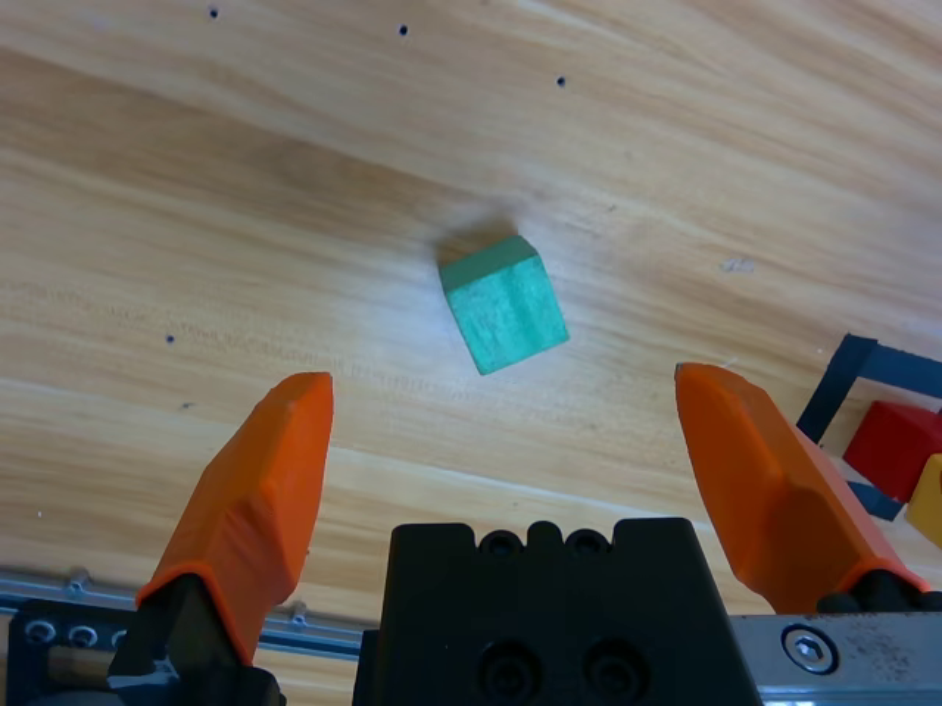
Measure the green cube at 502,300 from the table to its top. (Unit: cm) Approximately 4.1 centimeters.
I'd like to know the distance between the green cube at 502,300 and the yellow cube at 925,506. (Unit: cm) Approximately 23.9 centimeters.
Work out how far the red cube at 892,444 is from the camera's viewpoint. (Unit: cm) Approximately 30.4 centimeters.
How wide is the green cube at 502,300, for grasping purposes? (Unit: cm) Approximately 4.0 centimeters.
